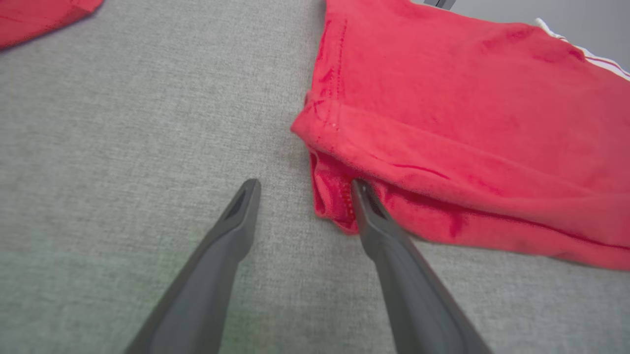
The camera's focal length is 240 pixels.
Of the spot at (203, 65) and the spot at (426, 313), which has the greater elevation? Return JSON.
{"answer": "spot at (426, 313)"}
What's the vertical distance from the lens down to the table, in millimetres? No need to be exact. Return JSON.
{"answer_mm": 103}
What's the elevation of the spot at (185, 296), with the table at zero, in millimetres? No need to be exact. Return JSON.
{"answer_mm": 32}
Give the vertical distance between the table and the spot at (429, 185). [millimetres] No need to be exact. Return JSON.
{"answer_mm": 19}
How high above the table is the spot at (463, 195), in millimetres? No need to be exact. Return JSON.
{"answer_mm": 17}
